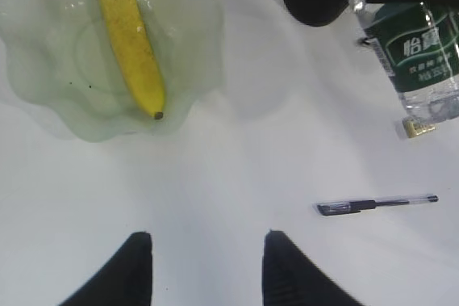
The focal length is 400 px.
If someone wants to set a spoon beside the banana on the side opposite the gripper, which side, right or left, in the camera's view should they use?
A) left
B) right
A
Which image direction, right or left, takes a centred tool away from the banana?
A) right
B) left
A
